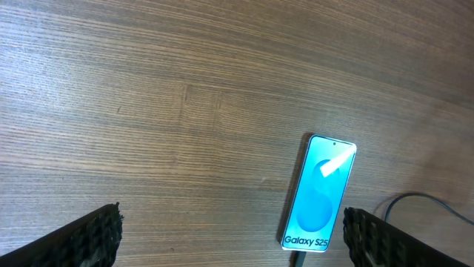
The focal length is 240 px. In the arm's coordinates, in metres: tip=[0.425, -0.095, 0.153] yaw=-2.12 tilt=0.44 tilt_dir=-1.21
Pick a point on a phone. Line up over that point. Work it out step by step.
Phone: at (329, 155)
Going straight down, the gripper lands at: (192, 148)
Gap right in the image ≈ 0.167 m
Gap up in the image ≈ -0.013 m
Image right, in the arm's axes = (cos(yaw), sin(yaw)) = (cos(-2.12), sin(-2.12)) = (-0.522, -0.853)
Image up, in the arm's axes = (-sin(yaw), cos(yaw)) = (0.853, -0.522)
Move = gap right × image right + gap up × image up = 0.167 × (-0.522, -0.853) + (-0.013) × (0.853, -0.522) = (-0.098, -0.136) m
Target = tip + move = (0.425, -0.095) + (-0.098, -0.136) = (0.327, -0.231) m
Distance to move = √((-0.098)² + (-0.136)²) = 0.168 m
Lined up already (within 0.02 m)? 0.168 ≥ 0.02, so no
